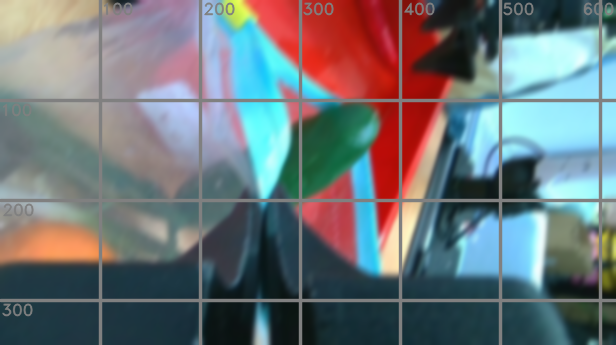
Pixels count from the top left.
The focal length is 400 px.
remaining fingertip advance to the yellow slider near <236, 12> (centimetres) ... 7.4
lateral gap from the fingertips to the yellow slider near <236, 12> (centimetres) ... 1.3 to the left
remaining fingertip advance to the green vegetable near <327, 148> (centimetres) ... 5.7
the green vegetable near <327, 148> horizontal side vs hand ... right
